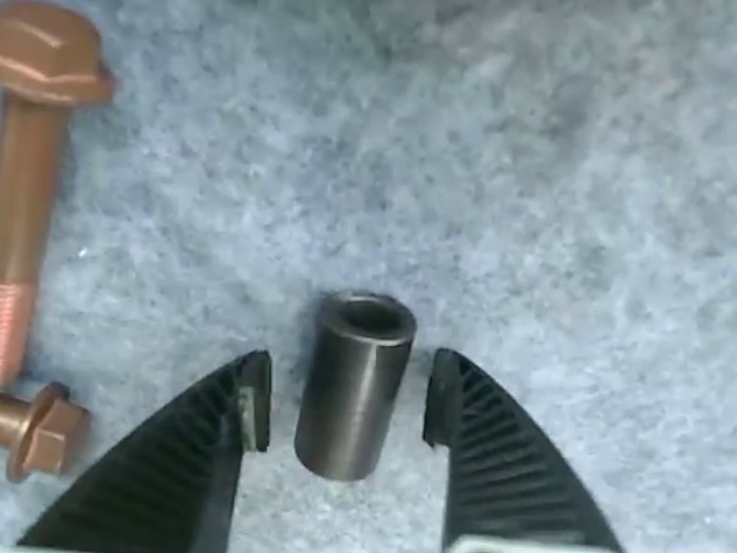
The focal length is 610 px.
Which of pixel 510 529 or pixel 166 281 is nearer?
pixel 510 529

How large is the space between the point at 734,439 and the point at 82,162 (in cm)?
14.0

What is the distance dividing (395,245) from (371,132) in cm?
2.1

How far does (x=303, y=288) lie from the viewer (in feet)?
0.39

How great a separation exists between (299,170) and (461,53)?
0.03 metres

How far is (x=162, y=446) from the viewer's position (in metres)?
0.10

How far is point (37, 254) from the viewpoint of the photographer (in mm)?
107

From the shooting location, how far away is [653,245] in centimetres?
11.3

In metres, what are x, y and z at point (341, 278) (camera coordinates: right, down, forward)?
(-0.005, 0.000, 0.116)

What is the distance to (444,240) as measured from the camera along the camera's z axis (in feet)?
0.37

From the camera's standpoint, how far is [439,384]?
0.374 ft

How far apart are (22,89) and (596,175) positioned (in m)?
0.09

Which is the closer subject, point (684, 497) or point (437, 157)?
point (437, 157)

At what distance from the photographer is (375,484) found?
14.0 centimetres

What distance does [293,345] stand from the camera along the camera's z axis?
0.12 meters

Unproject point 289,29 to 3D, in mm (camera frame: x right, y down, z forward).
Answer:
(-12, -39, 96)

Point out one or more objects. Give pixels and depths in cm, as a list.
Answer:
- counter (589, 139): 10.4 cm
- sleeve (354, 387): 10.7 cm

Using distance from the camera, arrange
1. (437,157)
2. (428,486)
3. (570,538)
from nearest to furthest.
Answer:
(570,538) < (437,157) < (428,486)
